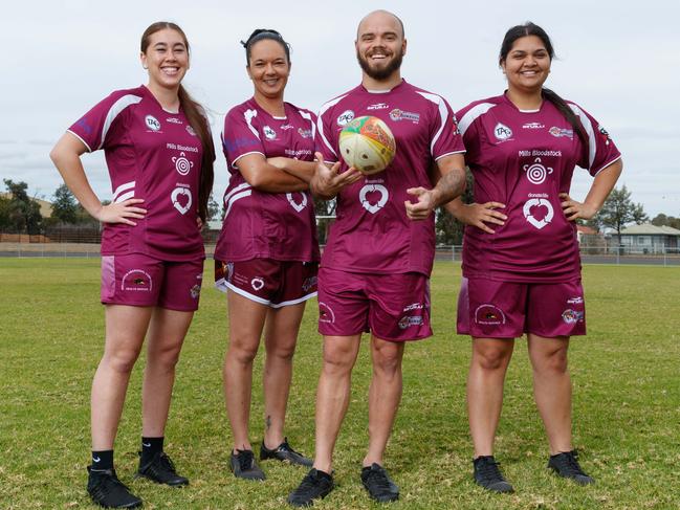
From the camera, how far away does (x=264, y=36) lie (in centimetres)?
444

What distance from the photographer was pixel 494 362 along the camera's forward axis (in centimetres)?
428

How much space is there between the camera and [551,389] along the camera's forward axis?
171 inches

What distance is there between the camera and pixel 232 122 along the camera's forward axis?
4434mm

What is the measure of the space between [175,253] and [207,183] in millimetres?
554

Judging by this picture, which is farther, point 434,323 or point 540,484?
point 434,323

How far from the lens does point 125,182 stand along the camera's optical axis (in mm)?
4062

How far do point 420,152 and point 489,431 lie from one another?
5.64ft

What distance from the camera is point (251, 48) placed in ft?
14.6

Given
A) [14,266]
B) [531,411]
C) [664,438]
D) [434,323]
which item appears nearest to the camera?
[664,438]

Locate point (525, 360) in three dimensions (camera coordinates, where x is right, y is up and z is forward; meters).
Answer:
(2.24, -1.28, 8.57)

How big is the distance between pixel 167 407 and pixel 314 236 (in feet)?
4.71

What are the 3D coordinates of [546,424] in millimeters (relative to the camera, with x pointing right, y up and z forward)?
(1279, -1052, 4391)

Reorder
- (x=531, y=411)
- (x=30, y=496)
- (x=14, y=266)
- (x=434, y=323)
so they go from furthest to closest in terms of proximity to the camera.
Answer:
(x=14, y=266) → (x=434, y=323) → (x=531, y=411) → (x=30, y=496)

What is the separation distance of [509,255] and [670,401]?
3.03 m

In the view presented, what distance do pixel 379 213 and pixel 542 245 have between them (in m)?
0.99

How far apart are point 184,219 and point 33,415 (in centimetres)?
272

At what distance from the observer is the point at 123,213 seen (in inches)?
157

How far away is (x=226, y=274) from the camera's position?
14.9 ft

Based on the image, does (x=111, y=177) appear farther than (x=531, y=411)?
No

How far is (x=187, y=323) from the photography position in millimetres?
4332

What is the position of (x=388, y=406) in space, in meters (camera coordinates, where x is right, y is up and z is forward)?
(0.28, -0.87, 4.08)
